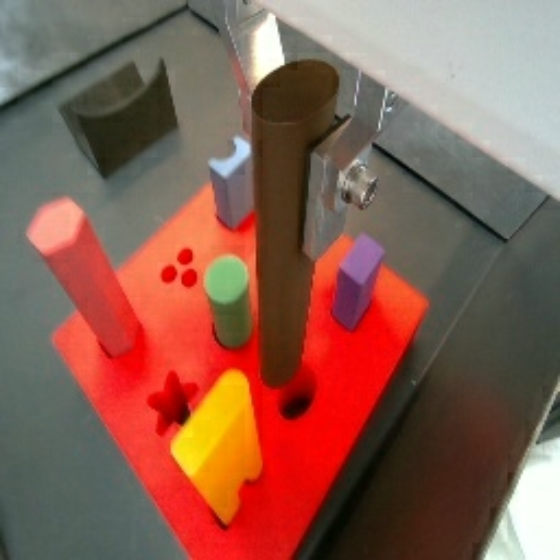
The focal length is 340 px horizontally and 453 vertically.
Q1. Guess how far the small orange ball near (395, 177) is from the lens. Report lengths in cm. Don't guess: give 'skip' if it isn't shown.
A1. skip

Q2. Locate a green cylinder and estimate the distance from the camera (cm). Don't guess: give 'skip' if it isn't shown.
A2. (230, 302), 23.9 cm

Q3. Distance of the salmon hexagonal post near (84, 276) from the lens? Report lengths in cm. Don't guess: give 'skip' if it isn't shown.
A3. Approximately 21.9 cm

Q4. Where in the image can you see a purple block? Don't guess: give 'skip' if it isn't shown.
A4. (357, 281)

